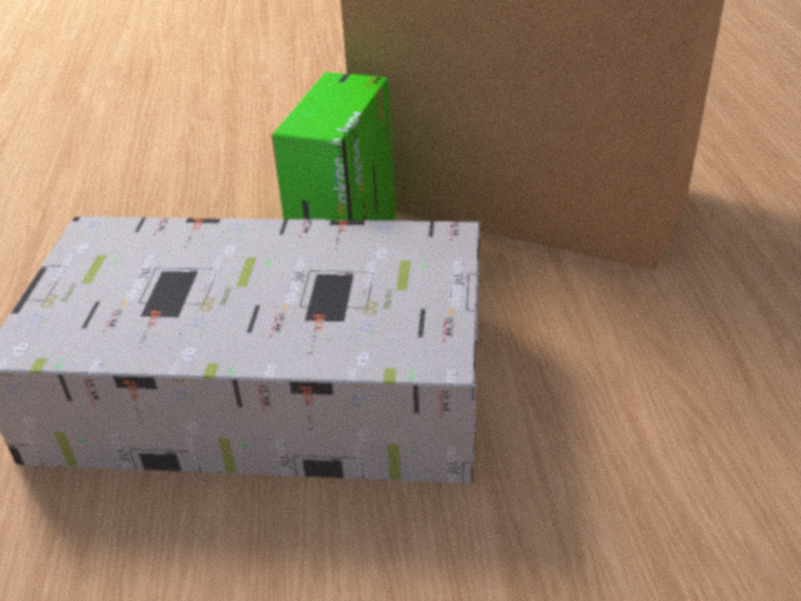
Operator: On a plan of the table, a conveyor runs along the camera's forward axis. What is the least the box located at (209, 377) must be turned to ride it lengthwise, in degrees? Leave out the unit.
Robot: 83
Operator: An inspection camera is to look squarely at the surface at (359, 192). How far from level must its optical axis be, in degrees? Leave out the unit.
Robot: 0
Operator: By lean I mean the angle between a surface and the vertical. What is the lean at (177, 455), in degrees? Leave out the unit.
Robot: 0
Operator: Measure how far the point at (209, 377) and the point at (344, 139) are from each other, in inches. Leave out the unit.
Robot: 5.6
